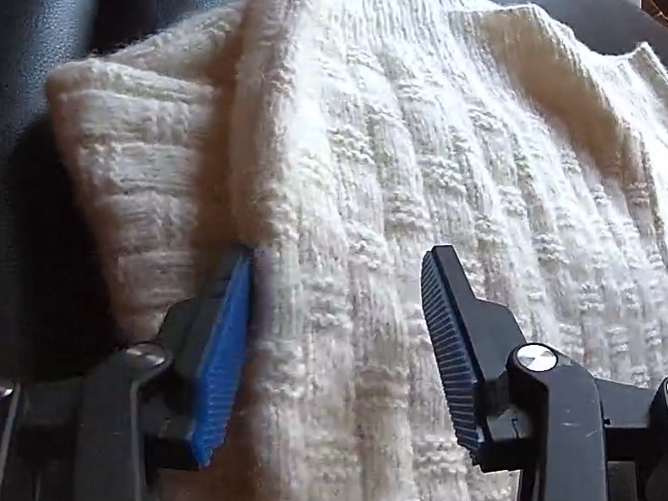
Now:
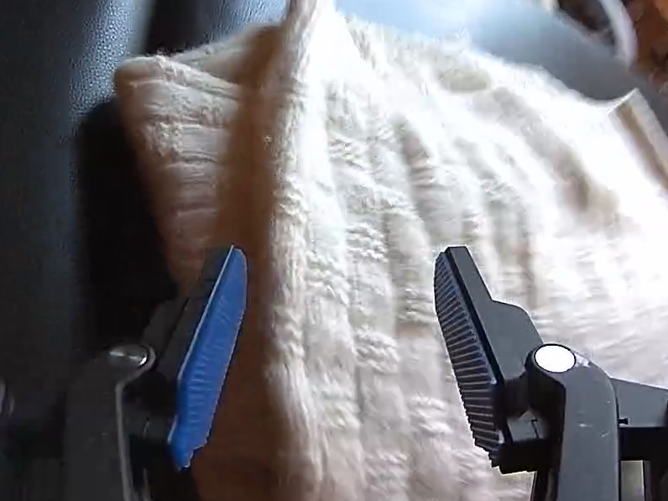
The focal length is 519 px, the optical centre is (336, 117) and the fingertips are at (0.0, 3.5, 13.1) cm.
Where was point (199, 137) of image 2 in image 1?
[141, 158]
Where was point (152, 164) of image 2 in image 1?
[88, 196]
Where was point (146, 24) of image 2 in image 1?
[94, 12]
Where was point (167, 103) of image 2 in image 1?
[102, 118]
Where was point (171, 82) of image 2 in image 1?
[107, 91]
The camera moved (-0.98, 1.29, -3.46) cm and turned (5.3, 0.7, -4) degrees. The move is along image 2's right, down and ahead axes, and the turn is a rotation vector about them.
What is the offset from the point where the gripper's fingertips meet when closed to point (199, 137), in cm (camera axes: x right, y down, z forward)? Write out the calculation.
Same point in image 1: (141, 158)
Lens distortion: small
With the camera's turn undone = (141, 158) rotated by (-5.3, -0.7, 4) degrees = (128, 193)
Shift in x = 128 − 199 = -71 px
Pixels from centre = 128 − 336 = -208 px
Depth = (focal length × move right − pixels from centre × move ahead) / shift = (519 × (-0.98) − (-208) × (-3.46)) / (-71) = (-508.62 − 719.68) / (-71) = -1228.3 / (-71) = 17.3 cm
Right of the camera = (x − centre x) × depth / focal length = (199 − 336) × 17.3 / 519 = -4.6 cm
Down from the camera = (y − centre y) × depth / focal length = (137 − 117) × 17.3 / 519 = 0.7 cm
From the fingertips = (right, down, depth) − fingertips = (-4.6, 0.7, 17.3) − (0.0, 3.5, 13.1) = (-4.6, -2.8, 4.2) cm
Would closing now pinch that exact spot? no
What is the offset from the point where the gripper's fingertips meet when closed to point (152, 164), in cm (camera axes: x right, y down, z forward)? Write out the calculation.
Same point in image 1: (88, 196)
Lens distortion: too large to triangulate
Estimated depth ≈ 16.4 cm
Right of the camera ≈ -6.1 cm
Down from the camera ≈ 1.5 cm
From the fingertips = (right, down, depth) − fingertips = (-6.1, 1.5, 16.4) − (0.0, 3.5, 13.1) = (-6.1, -2.0, 3.3) cm
Would closing now pinch that exact spot? no
